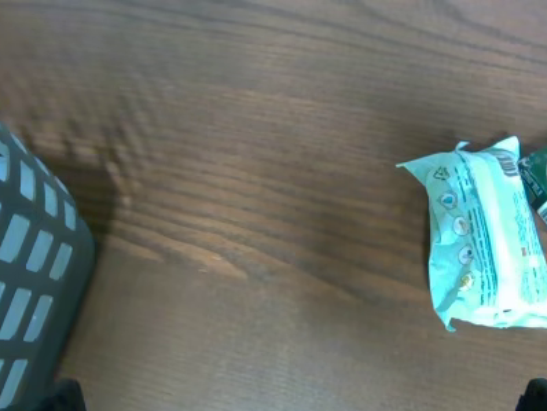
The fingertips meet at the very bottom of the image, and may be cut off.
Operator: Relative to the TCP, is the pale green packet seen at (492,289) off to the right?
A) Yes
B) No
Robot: A
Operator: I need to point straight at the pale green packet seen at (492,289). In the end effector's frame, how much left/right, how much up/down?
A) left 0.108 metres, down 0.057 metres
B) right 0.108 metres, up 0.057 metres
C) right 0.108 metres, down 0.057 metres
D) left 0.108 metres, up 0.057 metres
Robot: C
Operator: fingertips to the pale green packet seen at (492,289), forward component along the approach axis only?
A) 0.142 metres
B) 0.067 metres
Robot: A
